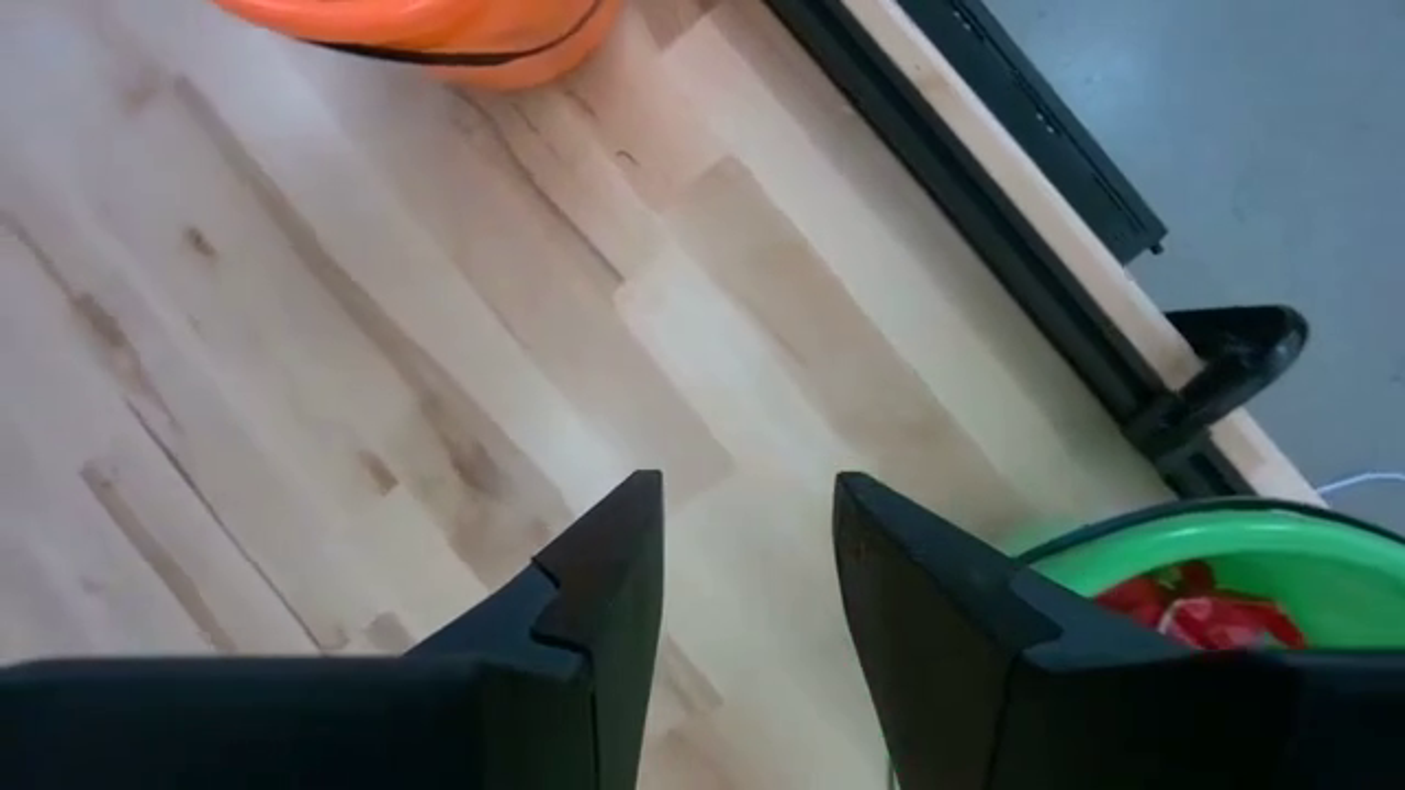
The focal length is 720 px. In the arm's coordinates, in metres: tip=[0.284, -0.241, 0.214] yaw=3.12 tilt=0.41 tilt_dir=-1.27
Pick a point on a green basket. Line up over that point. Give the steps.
Green basket: at (1300, 556)
Spot straight below the gripper: (789, 445)
Offset right in the image ≈ 0.145 m
Offset up in the image ≈ -0.025 m
Image right, in the arm's axes = (cos(yaw), sin(yaw)) = (cos(3.12), sin(3.12)) = (-1.000, 0.022)
Image up, in the arm's axes = (-sin(yaw), cos(yaw)) = (-0.022, -1.000)
Move = offset right × image right + offset up × image up = 0.145 × (-1.000, 0.022) + (-0.025) × (-0.022, -1.000) = (-0.144, 0.028) m
Goal = tip + move = (0.284, -0.241) + (-0.144, 0.028) = (0.140, -0.213) m
Length of the move = √((-0.144)² + 0.028²) = 0.147 m
Lined up before moving (within 0.02 m)? 0.147 ≥ 0.02, so no
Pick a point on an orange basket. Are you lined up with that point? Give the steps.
Orange basket: at (499, 44)
Spot straight below the gripper: (789, 445)
Offset right in the image ≈ -0.095 m
Offset up in the image ≈ 0.140 m
Image right, in the arm's axes = (cos(yaw), sin(yaw)) = (cos(3.12), sin(3.12)) = (-1.000, 0.022)
Image up, in the arm's axes = (-sin(yaw), cos(yaw)) = (-0.022, -1.000)
Move = offset right × image right + offset up × image up = -0.095 × (-1.000, 0.022) + 0.140 × (-0.022, -1.000) = (0.092, -0.142) m
Goal = tip + move = (0.284, -0.241) + (0.092, -0.142) = (0.376, -0.383) m
Length of the move = √(0.092² + (-0.142)²) = 0.169 m
Lined up (within 0.02 m)? 0.169 ≥ 0.02, so no
